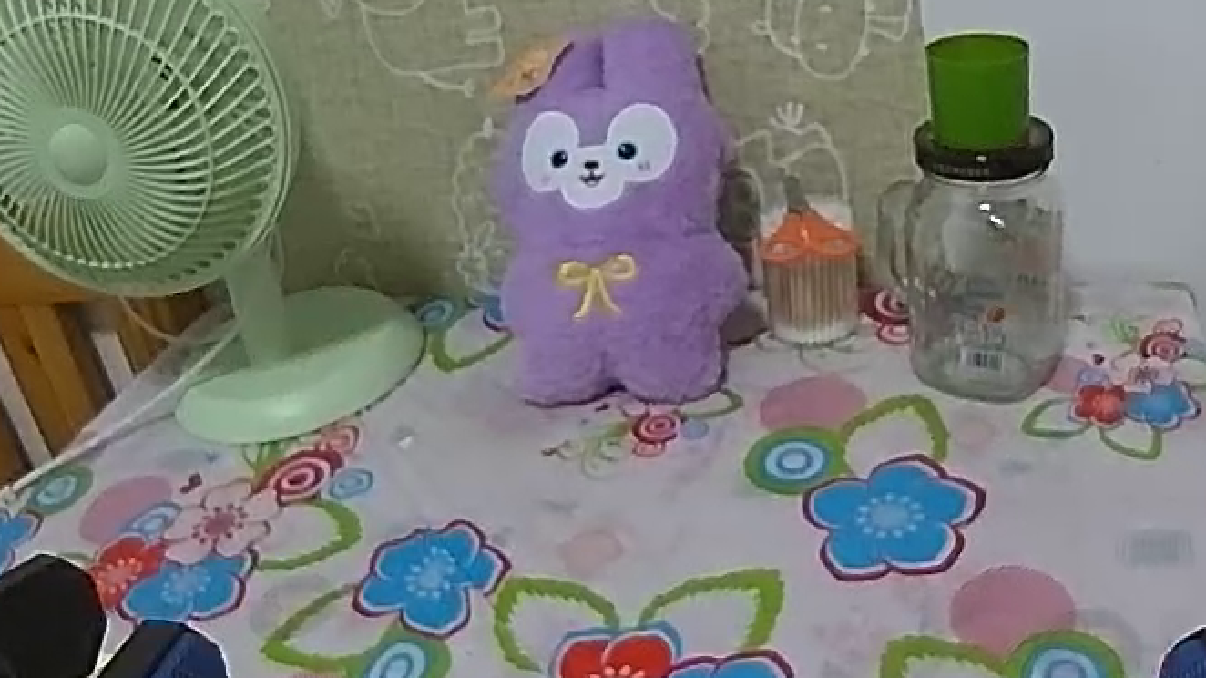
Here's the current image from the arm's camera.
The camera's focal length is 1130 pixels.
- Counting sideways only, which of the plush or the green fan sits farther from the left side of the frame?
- The plush.
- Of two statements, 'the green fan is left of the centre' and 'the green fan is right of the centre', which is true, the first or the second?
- The first.
